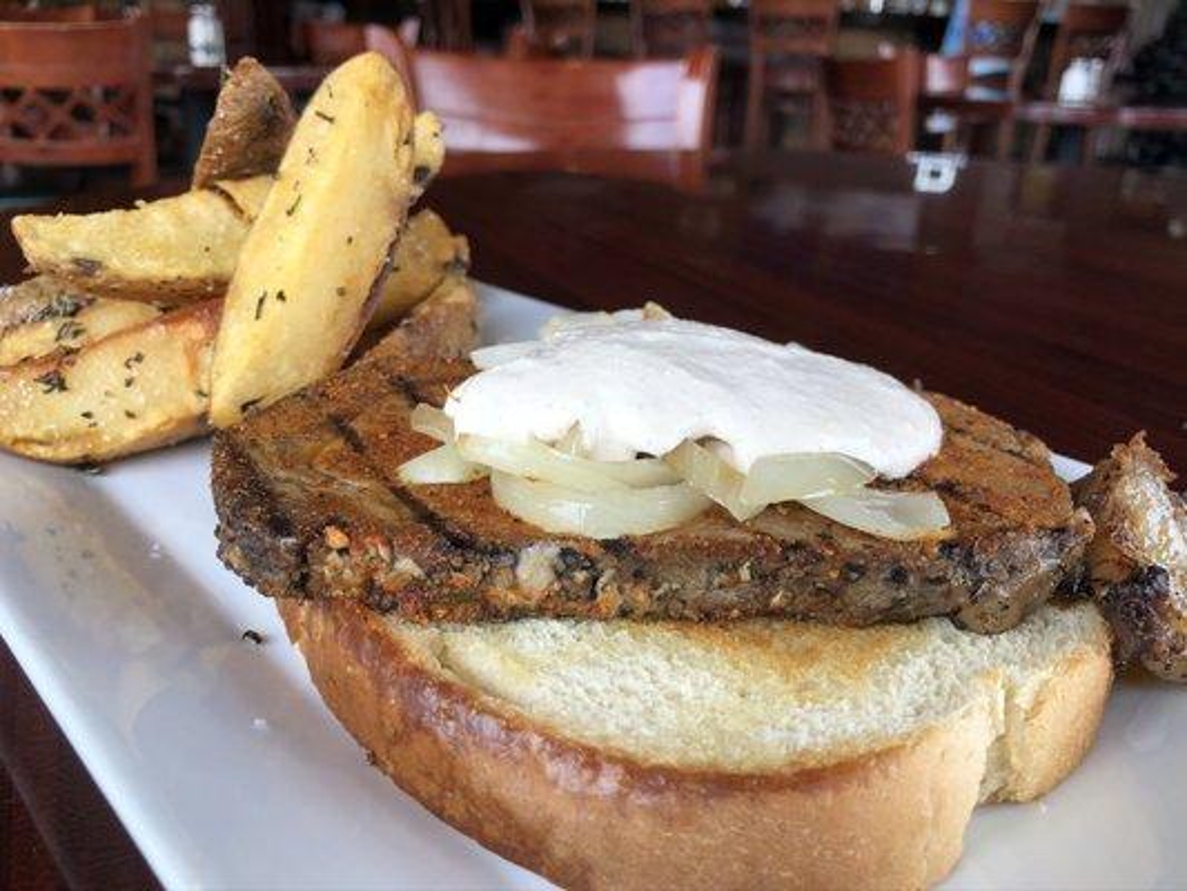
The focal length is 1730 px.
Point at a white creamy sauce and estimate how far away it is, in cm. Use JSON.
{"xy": [695, 395], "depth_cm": 27.4}
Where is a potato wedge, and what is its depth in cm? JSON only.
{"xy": [319, 241], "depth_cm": 32.3}
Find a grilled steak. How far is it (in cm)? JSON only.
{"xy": [689, 571], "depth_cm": 26.3}
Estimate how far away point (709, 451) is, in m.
0.272
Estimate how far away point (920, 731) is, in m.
0.261
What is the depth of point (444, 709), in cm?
26.5
